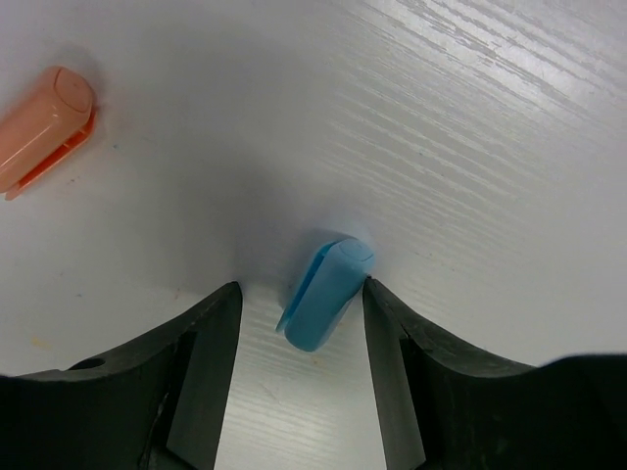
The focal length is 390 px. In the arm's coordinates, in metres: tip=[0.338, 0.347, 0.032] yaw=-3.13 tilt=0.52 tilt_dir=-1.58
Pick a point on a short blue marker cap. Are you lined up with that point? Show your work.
Short blue marker cap: at (340, 266)
Spot straight below the gripper: (301, 287)
Error right in the image ~ 0.014 m
Error up in the image ~ 0.011 m
Image right, in the arm's axes = (cos(yaw), sin(yaw)) = (cos(-3.13), sin(-3.13)) = (-1.000, -0.012)
Image up, in the arm's axes = (-sin(yaw), cos(yaw)) = (0.012, -1.000)
Move = error right * image right + error up * image up = 0.014 * (-1.000, -0.012) + 0.011 * (0.012, -1.000) = (-0.014, -0.011) m
Goal = tip + move = (0.338, 0.347) + (-0.014, -0.011) = (0.324, 0.336) m
Length of the move = sqrt((-0.014)**2 + (-0.011)**2) = 0.018 m
Lined up (within 0.02 m)? 0.018 < 0.02, so yes
